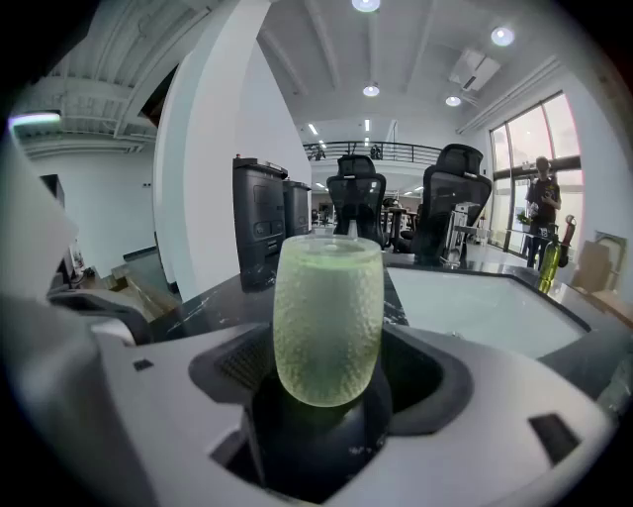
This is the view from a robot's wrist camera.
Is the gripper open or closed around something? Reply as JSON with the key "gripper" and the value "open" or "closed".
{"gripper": "open"}

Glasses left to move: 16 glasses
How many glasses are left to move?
There are 16 glasses left to move.

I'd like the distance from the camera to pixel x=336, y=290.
6.5 cm

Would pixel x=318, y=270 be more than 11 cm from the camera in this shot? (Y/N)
N

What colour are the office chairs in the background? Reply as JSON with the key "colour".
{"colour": "black"}

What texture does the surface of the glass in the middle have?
It has a bumpy, dimpled texture.

